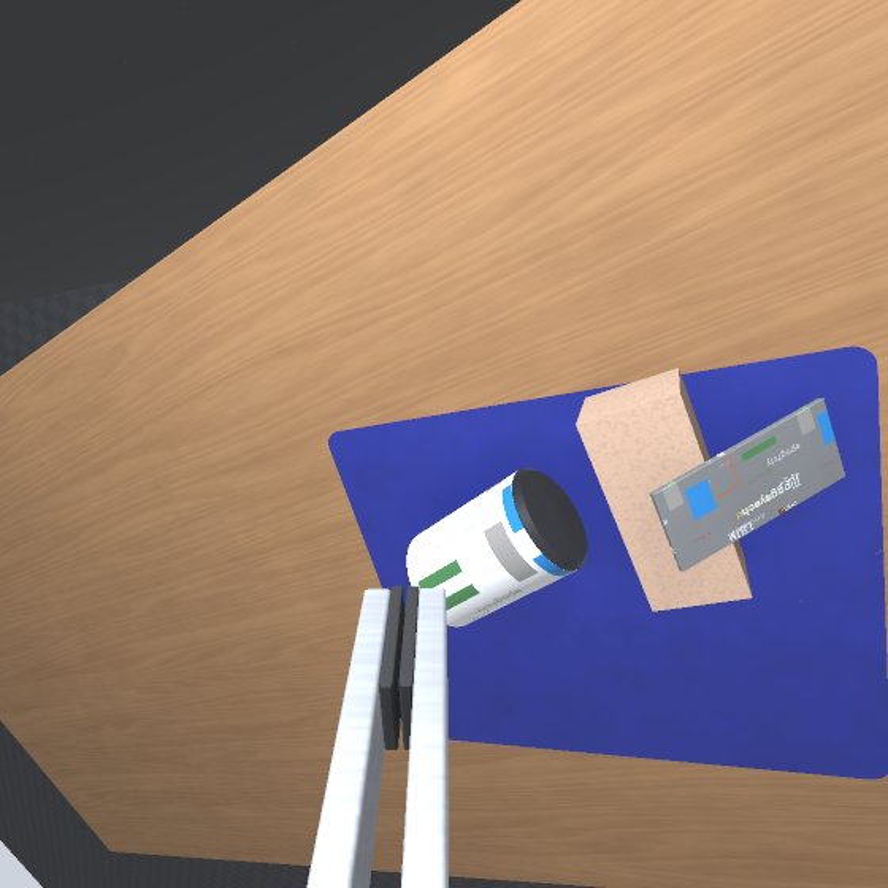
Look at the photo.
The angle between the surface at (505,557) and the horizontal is 9 degrees.
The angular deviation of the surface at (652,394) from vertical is 1 degree.
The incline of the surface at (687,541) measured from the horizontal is 36 degrees.
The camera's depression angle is 58 degrees.
